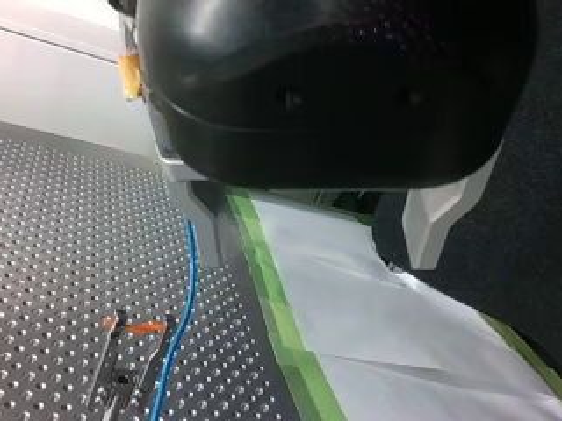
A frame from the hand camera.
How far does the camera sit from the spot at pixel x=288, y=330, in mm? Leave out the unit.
603
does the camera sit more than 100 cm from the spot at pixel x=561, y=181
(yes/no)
No
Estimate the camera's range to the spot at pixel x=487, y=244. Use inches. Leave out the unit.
33.7
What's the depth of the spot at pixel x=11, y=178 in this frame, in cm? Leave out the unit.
67.7
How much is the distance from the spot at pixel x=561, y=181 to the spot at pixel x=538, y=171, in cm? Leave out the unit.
3.5
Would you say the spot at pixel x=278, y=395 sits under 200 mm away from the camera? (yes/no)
No
